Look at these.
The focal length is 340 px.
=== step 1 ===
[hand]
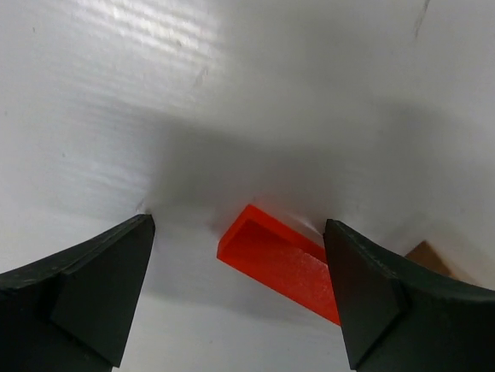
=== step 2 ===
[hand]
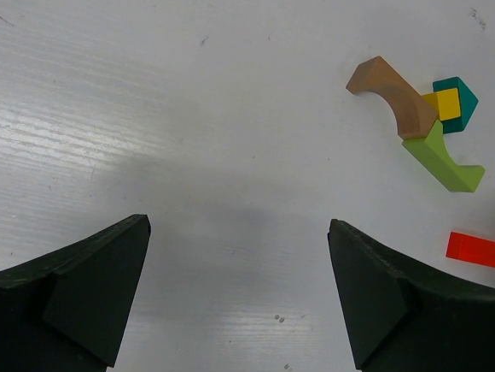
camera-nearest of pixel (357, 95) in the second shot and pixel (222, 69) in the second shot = pixel (222, 69) in the second shot
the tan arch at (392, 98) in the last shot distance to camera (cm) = 27.8
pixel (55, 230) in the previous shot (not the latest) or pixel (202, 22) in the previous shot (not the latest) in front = pixel (202, 22) in the previous shot (not the latest)
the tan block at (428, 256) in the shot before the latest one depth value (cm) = 15.4
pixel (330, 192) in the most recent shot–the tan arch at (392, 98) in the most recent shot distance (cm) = 9.6
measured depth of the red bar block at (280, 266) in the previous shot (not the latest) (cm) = 14.9
